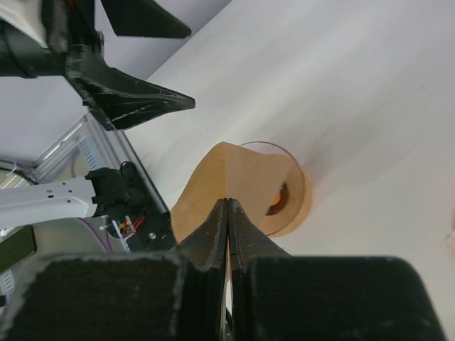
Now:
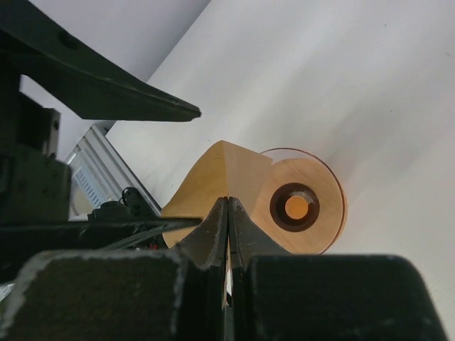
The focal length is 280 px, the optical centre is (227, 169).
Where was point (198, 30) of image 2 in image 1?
[211, 28]
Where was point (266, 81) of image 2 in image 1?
[264, 85]
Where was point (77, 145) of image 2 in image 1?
[85, 116]
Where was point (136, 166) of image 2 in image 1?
[136, 144]
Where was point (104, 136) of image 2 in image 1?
hidden
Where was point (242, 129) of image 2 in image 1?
[237, 124]
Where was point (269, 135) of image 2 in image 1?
[259, 133]
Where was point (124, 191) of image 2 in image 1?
[122, 164]
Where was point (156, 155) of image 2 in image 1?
[156, 137]
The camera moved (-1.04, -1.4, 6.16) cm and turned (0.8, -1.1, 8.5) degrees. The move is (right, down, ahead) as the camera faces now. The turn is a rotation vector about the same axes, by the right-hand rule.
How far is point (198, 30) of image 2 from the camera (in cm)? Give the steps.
In image 1: (211, 28)
Lens distortion: small
Corrected for the turn = (211, 28) rotated by (-0.8, 1.1, -8.5) degrees = (196, 37)
Parallax in y = 37 - 30 = 7 px, too small to triangulate
Estimated depth ~ 62.0 cm
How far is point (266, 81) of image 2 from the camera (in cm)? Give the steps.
In image 1: (264, 85)
Lens distortion: small
Corrected for the turn = (264, 85) rotated by (-0.8, 1.1, -8.5) degrees = (257, 84)
Parallax in x = 257 - 266 = -9 px, too small to triangulate
Estimated depth ~ 53.4 cm
